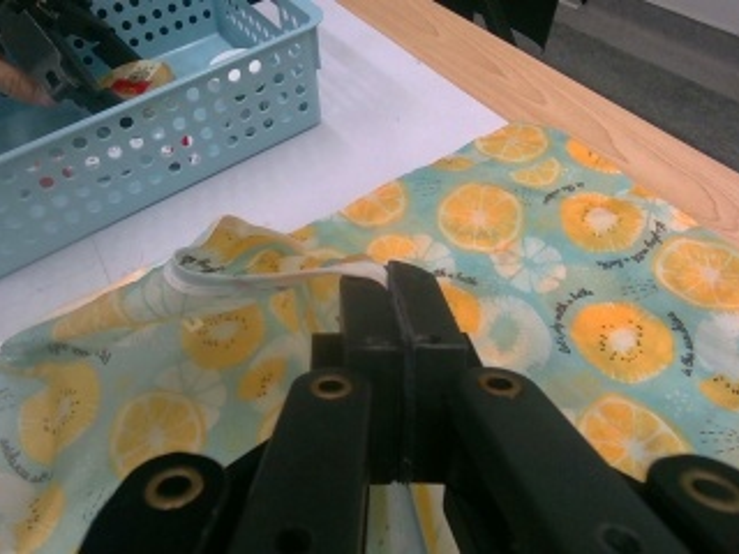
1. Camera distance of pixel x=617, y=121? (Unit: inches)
About 15.6 inches.
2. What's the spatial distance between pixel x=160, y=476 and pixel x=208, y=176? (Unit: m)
About 0.332 meters.
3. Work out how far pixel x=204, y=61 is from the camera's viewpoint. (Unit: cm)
About 45.9 centimeters.
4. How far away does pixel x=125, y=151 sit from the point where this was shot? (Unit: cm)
About 30.6 centimeters.
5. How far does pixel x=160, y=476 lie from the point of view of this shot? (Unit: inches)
About 2.3 inches.
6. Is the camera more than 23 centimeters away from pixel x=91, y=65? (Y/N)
Y.
